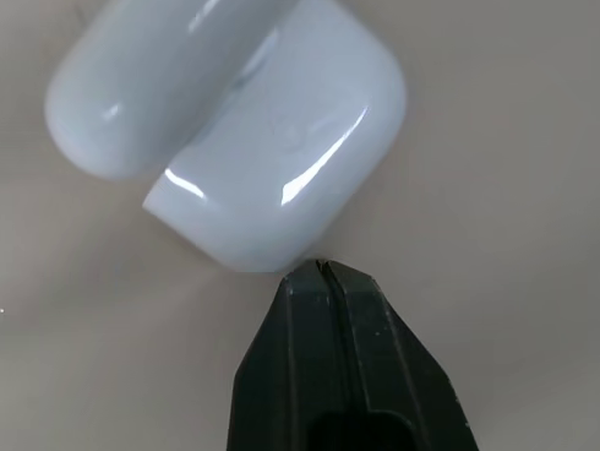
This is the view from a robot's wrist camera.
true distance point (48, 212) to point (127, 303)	0.9 inches.
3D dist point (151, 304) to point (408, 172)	2.2 inches.
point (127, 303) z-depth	3.5 inches.
